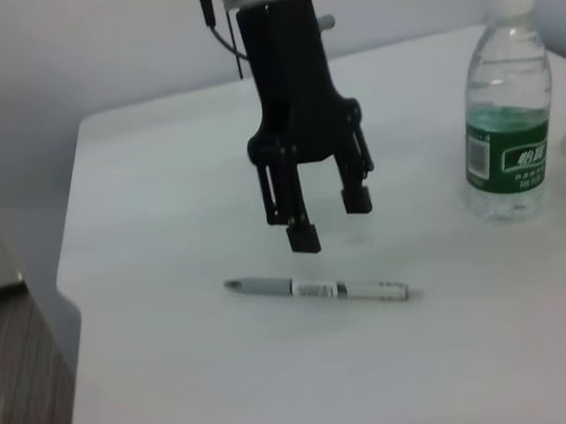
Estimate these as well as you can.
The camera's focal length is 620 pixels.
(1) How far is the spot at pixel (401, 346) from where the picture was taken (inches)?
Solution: 15.7 inches
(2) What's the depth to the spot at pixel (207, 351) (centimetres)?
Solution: 42.2 centimetres
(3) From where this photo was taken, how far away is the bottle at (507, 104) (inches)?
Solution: 17.4 inches
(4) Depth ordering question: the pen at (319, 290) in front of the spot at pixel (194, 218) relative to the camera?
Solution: Yes
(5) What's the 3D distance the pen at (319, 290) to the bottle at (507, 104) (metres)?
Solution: 0.189 metres
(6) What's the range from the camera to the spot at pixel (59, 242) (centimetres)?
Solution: 92.5 centimetres
